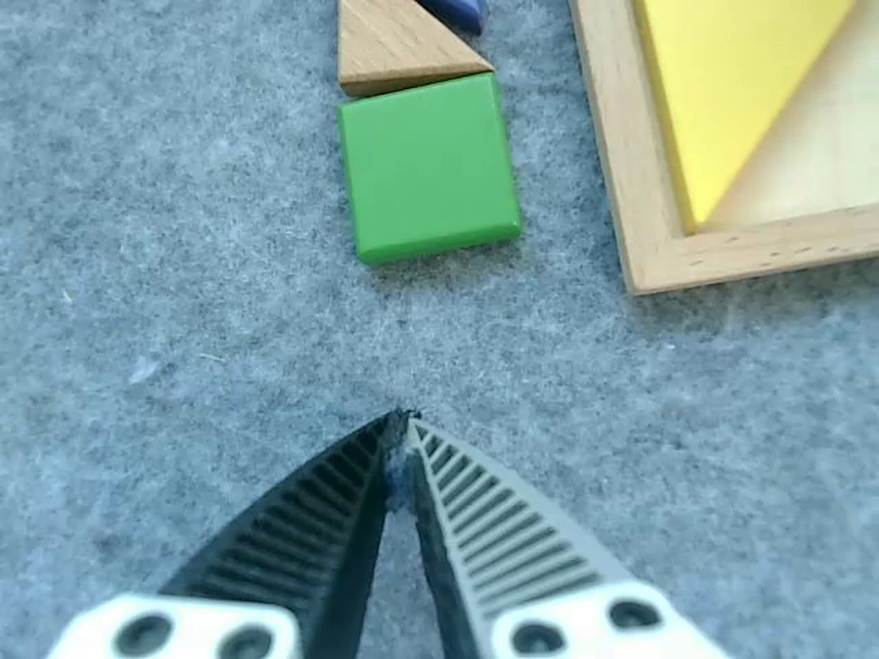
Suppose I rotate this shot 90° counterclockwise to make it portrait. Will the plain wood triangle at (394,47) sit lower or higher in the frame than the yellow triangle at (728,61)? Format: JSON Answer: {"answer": "lower"}
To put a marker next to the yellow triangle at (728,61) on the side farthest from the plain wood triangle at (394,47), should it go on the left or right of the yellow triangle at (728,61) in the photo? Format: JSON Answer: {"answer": "right"}
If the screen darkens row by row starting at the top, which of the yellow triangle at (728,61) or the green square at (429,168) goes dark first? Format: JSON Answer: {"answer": "the yellow triangle"}
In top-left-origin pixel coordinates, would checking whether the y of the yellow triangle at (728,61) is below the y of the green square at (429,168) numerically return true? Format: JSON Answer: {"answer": "yes"}
